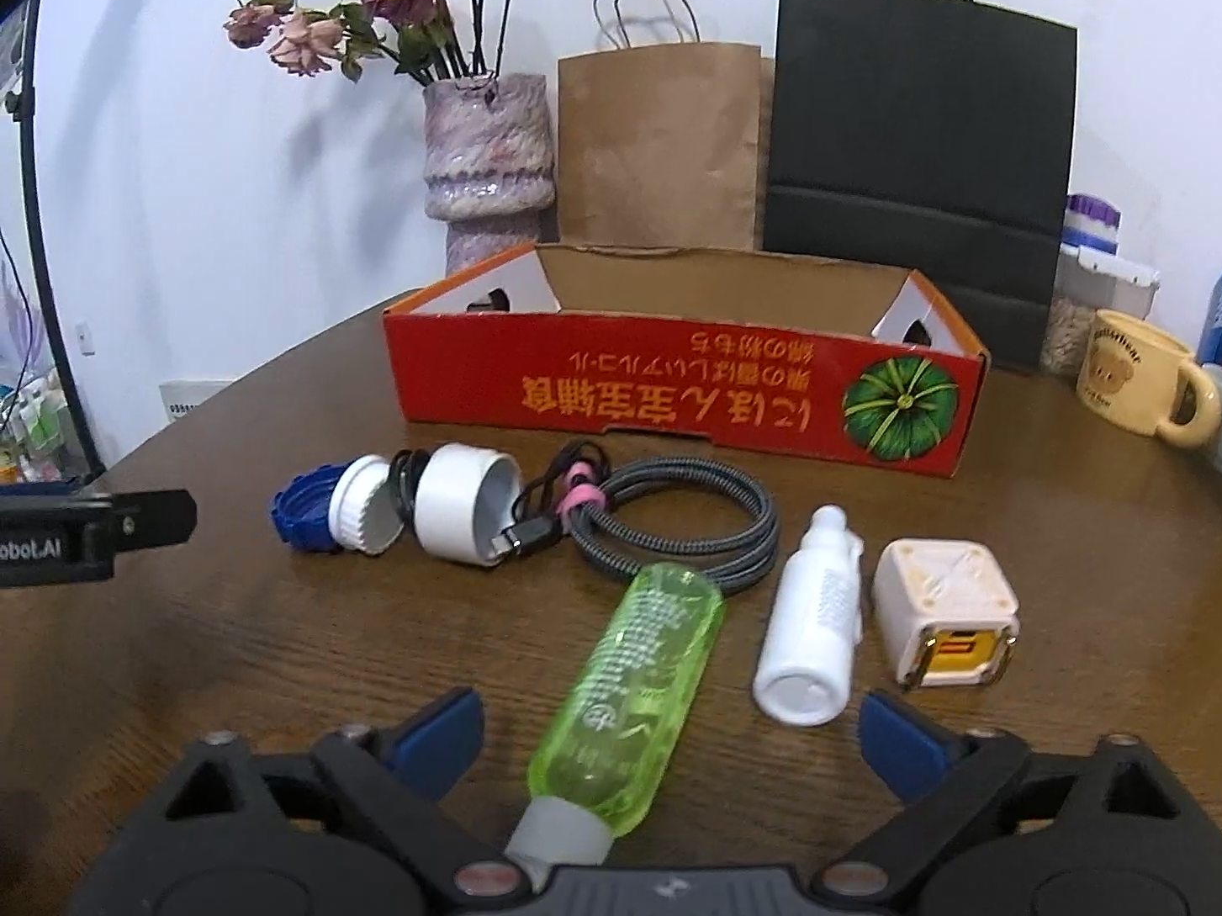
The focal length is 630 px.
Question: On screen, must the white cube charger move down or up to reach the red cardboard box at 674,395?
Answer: Up

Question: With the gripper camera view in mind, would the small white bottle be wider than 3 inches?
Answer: No

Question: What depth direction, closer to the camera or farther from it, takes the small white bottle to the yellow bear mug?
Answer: Farther

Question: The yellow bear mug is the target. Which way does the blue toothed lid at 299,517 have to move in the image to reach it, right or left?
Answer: Right

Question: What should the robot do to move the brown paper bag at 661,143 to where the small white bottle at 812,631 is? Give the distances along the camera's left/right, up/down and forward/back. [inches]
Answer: Right: 2.2 inches / down: 15.9 inches / back: 12.3 inches

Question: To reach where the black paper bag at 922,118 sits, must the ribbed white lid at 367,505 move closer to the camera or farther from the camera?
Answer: Farther

